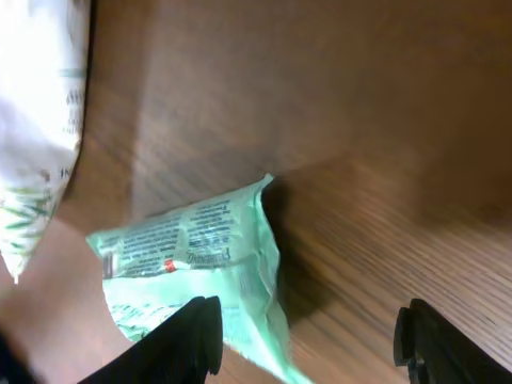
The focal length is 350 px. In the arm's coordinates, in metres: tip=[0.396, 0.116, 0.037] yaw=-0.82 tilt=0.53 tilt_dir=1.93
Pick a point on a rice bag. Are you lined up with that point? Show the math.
Rice bag: at (198, 252)
Where the gripper would land: (357, 261)
Gap right in the image ~ -0.055 m
Gap up in the image ~ 0.002 m
Image right, in the arm's axes = (cos(yaw), sin(yaw)) = (cos(-0.82), sin(-0.82)) = (0.682, -0.731)
Image up, in the arm's axes = (-sin(yaw), cos(yaw)) = (0.731, 0.682)
Move = gap right * image right + gap up * image up = -0.055 * (0.682, -0.731) + 0.002 * (0.731, 0.682) = (-0.036, 0.042) m
New position = tip + move = (0.396, 0.116) + (-0.036, 0.042) = (0.360, 0.158) m
Distance to move = sqrt((-0.036)**2 + 0.042**2) = 0.055 m
Lined up (within 0.02 m)? 0.055 >= 0.02, so no
